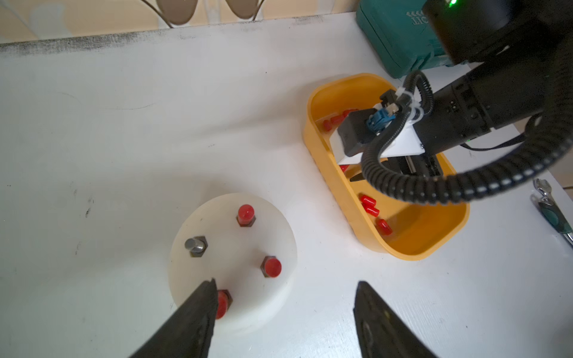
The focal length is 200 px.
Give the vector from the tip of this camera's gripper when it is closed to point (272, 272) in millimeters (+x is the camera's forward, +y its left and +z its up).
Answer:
(39, 9, -8)

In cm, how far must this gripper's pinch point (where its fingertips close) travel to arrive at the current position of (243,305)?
6.4

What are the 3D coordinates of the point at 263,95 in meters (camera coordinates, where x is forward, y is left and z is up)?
(0.344, 0.038, 0.133)

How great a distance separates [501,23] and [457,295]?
0.32 metres

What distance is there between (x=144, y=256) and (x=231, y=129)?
0.19m

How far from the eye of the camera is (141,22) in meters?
0.35

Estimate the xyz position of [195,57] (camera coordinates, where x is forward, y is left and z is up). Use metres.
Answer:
(0.345, 0.156, 0.195)

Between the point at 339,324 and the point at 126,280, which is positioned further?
the point at 339,324

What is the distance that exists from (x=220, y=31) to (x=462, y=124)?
405 millimetres

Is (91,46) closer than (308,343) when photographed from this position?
No

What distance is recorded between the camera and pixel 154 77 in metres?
0.32

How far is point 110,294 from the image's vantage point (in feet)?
0.71

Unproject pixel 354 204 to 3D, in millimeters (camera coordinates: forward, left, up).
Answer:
(248, -85, -30)

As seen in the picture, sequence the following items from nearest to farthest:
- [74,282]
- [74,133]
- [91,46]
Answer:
[74,282] → [74,133] → [91,46]

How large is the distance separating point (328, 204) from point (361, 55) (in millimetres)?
325

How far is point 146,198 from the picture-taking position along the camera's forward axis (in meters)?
0.26

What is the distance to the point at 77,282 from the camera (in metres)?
0.21

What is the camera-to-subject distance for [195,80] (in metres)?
0.33

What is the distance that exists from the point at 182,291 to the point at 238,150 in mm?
195

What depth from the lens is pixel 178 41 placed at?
13.77 inches

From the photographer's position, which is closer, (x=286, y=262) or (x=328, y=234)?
(x=286, y=262)

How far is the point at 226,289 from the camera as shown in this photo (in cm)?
13.8

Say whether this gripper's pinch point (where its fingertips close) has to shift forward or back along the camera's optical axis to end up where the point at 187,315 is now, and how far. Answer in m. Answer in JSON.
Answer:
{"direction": "back", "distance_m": 0.024}

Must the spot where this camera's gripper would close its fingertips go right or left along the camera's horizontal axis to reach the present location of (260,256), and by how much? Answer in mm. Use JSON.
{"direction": "left", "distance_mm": 20}

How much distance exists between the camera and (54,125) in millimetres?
265

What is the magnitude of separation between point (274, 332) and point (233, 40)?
1.456 ft

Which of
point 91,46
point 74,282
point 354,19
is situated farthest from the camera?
point 354,19
